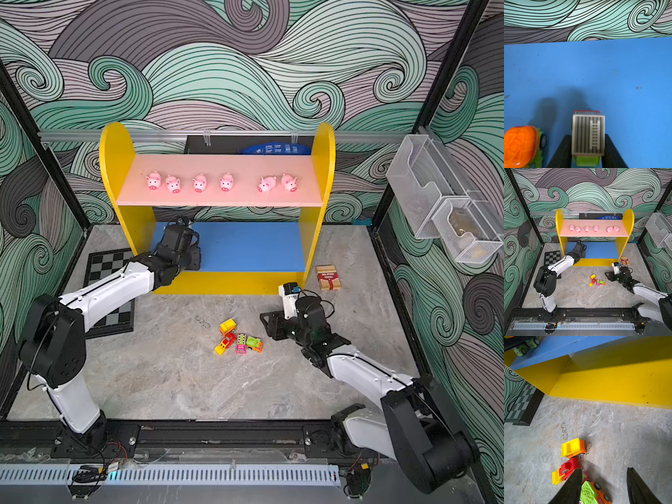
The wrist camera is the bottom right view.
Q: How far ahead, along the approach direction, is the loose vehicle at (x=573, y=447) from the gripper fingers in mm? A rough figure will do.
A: 93 mm ahead.
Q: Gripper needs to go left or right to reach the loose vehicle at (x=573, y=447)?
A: It's left for the loose vehicle at (x=573, y=447).
